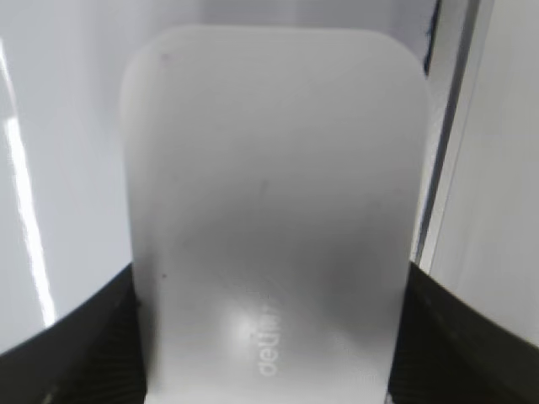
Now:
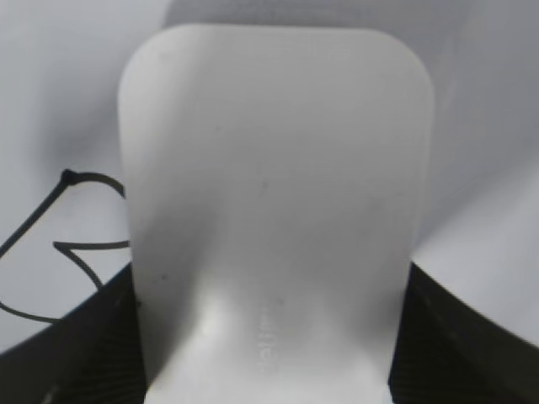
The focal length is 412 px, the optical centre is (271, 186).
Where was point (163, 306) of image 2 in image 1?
moved
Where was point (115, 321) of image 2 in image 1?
on the gripper
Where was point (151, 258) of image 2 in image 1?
moved
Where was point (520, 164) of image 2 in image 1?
out of view
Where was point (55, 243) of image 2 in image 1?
out of view
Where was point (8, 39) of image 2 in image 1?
out of view
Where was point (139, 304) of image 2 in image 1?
on the gripper
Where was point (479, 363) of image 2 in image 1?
on the gripper
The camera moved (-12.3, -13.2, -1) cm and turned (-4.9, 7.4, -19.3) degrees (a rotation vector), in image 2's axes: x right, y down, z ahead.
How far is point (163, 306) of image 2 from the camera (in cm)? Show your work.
In image 1: it moved, so can't triangulate
Estimated depth ≈ 9.2 cm
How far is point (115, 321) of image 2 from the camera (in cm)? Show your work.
In image 1: it moves with the camera, so can't triangulate
Estimated depth ≈ 8.2 cm
